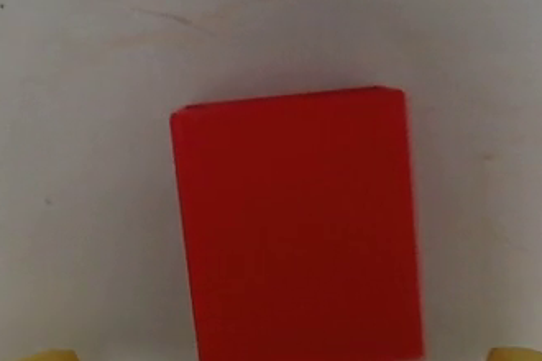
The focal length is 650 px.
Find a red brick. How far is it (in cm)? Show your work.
Pixel: (296, 235)
Edges: (184, 252), (416, 231)
Size in pixels = sqrt((416 - 184)^2 + (252 - 231)^2) = 233 px
Real size ≈ 3.1 cm
Depth = focal length * real size / size in pixels = 650 * 3.1 / 233 = 8.6 cm
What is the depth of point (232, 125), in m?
0.085
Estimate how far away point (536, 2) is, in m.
0.098
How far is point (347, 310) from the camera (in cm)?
8.8
